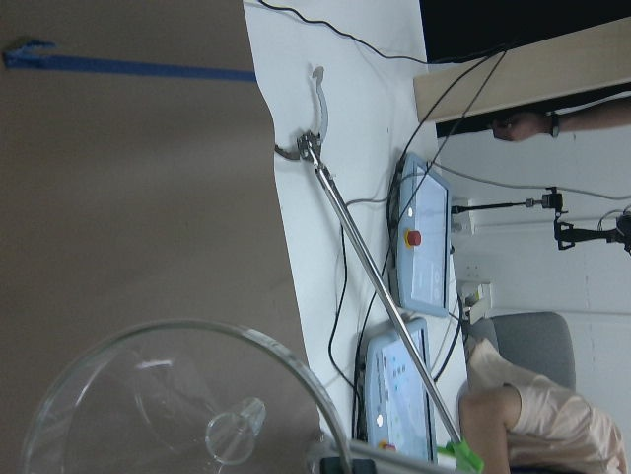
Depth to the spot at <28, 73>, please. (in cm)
Around 28.5 cm.
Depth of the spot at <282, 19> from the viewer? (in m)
0.646 m, roughly.
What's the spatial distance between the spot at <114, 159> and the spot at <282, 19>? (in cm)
Estimated: 41.9 cm.
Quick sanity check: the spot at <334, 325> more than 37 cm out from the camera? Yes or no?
yes
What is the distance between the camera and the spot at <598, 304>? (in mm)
Depth: 2059 mm.
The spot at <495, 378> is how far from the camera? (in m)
It's 1.340 m away.
